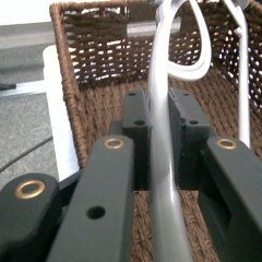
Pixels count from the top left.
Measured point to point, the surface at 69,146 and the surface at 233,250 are 25 cm apart.
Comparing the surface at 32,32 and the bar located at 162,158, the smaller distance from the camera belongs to the bar located at 162,158.
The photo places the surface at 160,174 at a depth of 9 cm.
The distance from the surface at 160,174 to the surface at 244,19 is 33 cm.
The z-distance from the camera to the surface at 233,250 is 6 cm.
